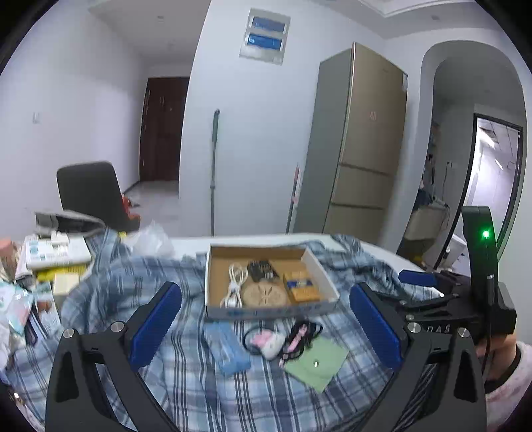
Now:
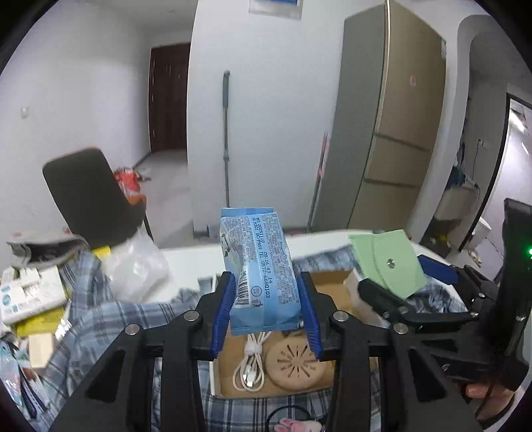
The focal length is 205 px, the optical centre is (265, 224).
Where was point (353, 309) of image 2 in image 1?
[309, 276]
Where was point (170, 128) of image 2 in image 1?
[159, 158]
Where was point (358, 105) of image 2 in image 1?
[327, 140]
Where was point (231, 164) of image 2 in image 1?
[217, 193]
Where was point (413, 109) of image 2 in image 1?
[374, 139]
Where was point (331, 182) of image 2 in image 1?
[304, 209]
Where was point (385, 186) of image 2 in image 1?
[351, 208]
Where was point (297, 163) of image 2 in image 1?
[275, 193]
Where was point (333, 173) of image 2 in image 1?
[306, 201]
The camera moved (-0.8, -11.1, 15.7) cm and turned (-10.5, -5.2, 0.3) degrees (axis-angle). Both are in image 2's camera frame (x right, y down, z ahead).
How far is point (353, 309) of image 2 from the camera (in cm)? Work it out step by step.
Match in image 1: (309, 276)
Lens distortion: too large to triangulate
Depth by eye ~ 30.5 cm
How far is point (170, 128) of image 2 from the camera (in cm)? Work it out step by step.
Match in image 1: (159, 158)
Lens distortion: too large to triangulate
Depth by eye ~ 318.7 cm
